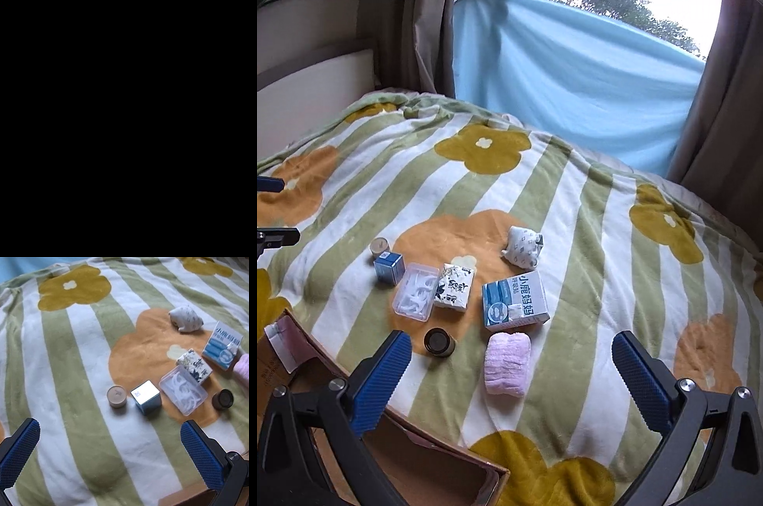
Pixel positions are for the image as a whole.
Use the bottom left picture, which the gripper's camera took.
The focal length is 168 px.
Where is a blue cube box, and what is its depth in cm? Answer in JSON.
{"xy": [146, 401], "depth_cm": 25.6}
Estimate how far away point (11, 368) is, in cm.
35.0
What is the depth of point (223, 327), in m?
0.289
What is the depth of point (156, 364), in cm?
32.4
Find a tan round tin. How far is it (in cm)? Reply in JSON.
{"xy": [116, 396], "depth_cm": 28.5}
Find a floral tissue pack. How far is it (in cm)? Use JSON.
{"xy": [194, 366], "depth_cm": 28.1}
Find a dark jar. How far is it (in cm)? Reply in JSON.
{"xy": [223, 398], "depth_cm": 24.7}
